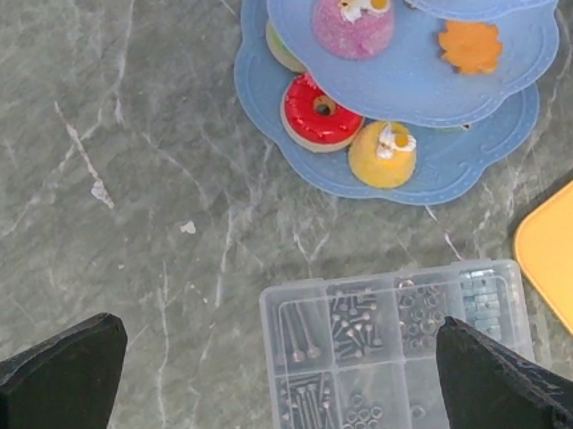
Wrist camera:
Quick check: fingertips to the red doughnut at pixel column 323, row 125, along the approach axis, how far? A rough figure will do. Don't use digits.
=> twenty-nine centimetres
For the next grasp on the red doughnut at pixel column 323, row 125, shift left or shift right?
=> right
